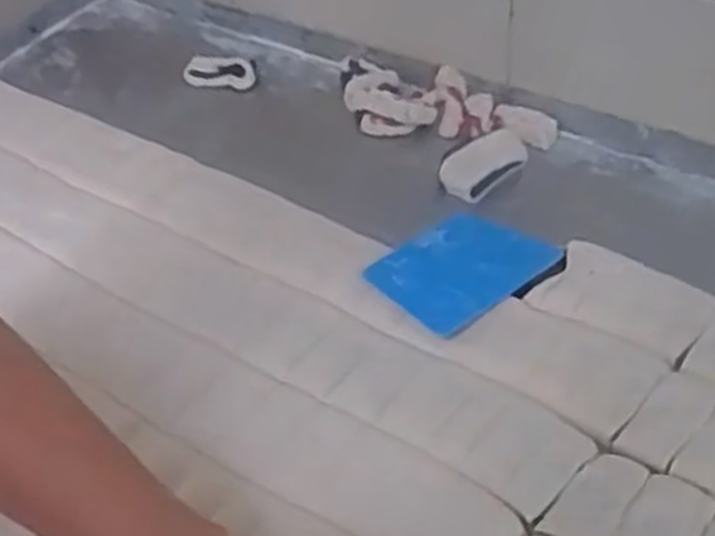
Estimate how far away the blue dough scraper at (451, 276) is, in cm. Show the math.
Edges: (363, 273), (563, 254)
True size ≈ 13.9 cm
Size in the image = √((563 − 363)² + (273 − 254)²) = 201 px
Focal length ≈ 920 px
Distance = focal length × true size ÷ size in the image = 920 × 13.9 ÷ 201 = 63.6 cm
